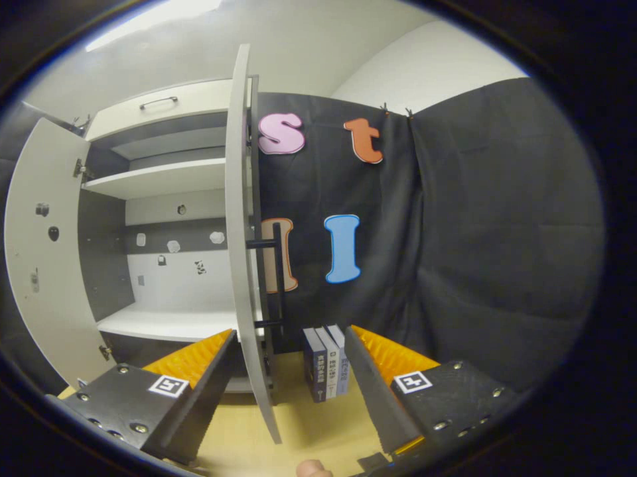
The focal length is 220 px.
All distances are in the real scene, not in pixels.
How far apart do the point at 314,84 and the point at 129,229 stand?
8.268 ft

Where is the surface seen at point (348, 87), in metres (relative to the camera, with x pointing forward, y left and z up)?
(1.673, -0.385, 1.793)

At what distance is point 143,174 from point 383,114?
1.131 metres

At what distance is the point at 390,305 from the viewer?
890 mm

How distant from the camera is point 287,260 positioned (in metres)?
0.808

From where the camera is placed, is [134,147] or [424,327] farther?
[424,327]

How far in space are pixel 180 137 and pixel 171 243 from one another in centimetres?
41.7

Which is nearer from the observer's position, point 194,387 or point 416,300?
point 194,387

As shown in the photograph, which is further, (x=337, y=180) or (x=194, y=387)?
(x=337, y=180)

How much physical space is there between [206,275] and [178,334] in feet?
0.944

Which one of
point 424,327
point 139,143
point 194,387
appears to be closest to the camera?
point 194,387

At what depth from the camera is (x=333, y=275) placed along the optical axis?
2.767 feet

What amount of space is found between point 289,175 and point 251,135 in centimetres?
38.3

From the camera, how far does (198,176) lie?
1.624 ft

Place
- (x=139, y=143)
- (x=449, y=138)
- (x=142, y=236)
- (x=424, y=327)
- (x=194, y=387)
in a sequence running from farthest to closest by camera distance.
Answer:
1. (x=424, y=327)
2. (x=449, y=138)
3. (x=142, y=236)
4. (x=139, y=143)
5. (x=194, y=387)

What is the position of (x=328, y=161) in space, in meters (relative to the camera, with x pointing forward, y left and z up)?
(0.838, -0.048, 0.368)

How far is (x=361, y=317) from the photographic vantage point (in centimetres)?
87.2

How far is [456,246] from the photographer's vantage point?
2.302ft

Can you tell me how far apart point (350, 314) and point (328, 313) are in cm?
9.8

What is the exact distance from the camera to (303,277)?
2.708ft

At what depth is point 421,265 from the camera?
858 mm

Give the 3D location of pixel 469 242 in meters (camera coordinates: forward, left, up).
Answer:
(0.651, -0.572, -0.013)

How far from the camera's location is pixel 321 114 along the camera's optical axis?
33.63 inches
